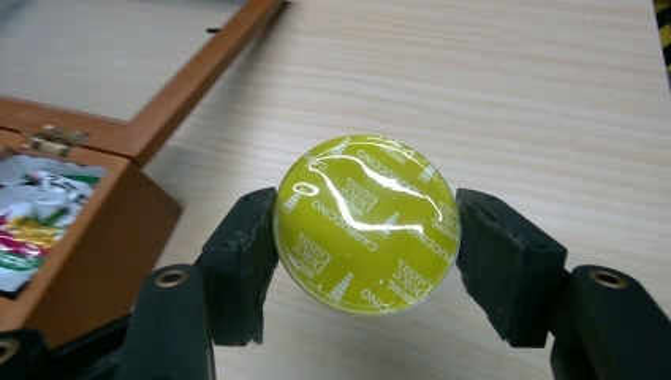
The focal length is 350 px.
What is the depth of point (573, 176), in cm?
18.0
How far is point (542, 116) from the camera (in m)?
0.200
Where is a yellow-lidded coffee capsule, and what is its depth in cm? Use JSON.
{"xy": [366, 228], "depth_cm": 8.3}
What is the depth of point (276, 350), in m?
0.154
